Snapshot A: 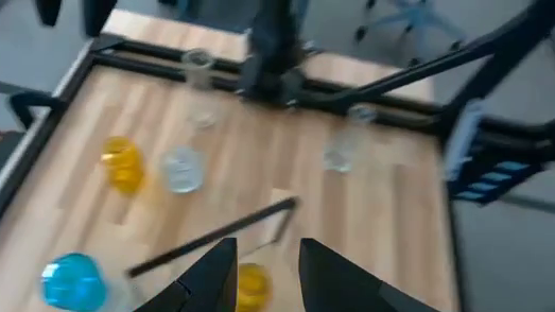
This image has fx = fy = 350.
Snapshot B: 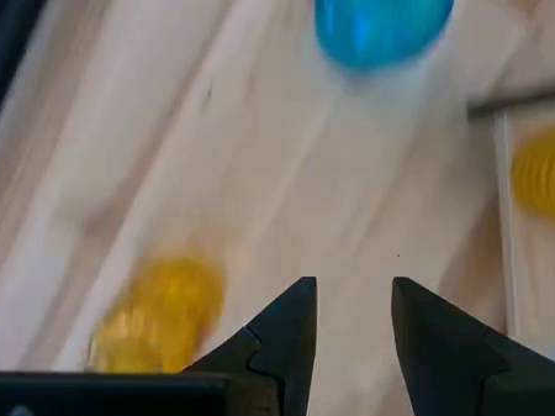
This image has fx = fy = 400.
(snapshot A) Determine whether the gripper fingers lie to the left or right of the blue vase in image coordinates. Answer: right
